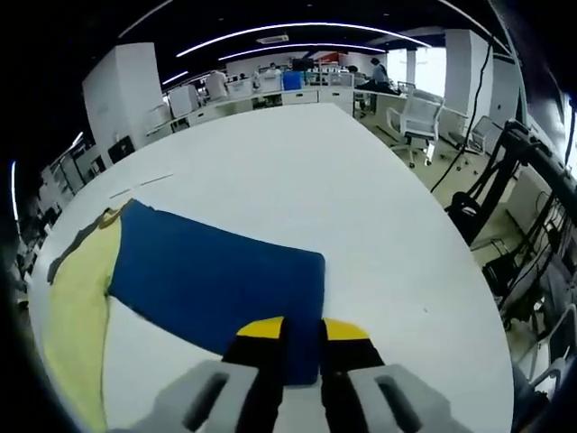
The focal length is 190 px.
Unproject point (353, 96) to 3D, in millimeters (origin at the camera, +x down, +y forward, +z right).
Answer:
(-1545, 1706, 626)

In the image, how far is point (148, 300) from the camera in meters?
0.136

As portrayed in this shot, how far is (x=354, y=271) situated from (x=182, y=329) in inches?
6.17

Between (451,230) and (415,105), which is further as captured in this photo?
(415,105)

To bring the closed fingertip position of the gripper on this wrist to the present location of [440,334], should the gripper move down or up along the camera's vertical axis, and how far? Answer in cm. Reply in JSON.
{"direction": "down", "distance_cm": 2.7}

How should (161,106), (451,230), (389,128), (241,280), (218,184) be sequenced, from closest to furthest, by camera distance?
(241,280) → (451,230) → (218,184) → (161,106) → (389,128)

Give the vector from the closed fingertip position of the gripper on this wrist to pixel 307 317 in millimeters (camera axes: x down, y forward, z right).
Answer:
(3, -10, -5)

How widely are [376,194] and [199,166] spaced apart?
0.353 meters

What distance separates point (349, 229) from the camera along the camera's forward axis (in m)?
0.191

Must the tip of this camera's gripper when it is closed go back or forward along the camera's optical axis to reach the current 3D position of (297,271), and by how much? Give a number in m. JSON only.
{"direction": "forward", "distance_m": 0.022}

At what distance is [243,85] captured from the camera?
62.40 inches

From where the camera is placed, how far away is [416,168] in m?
1.783

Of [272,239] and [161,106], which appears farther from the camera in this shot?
[161,106]

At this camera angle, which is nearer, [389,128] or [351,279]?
[351,279]

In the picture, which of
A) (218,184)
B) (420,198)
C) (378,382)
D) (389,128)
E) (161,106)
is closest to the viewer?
(378,382)

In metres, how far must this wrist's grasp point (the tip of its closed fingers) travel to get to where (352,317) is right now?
0.030

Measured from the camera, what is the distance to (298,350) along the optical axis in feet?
0.334

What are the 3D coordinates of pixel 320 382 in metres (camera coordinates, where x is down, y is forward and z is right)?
(0.097, 0.093, 0.014)

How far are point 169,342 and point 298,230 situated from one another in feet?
0.558

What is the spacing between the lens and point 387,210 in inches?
8.14

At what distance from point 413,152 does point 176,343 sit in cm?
281.1

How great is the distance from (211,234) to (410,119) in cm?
211.1

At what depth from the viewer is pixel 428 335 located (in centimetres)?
10.6

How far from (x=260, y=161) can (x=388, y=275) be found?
28.4 centimetres

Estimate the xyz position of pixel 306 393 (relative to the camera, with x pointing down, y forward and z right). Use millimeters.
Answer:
(108, 91, 5)

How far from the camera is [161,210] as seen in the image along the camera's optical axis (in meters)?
0.255

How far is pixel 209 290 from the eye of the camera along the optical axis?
0.466 feet
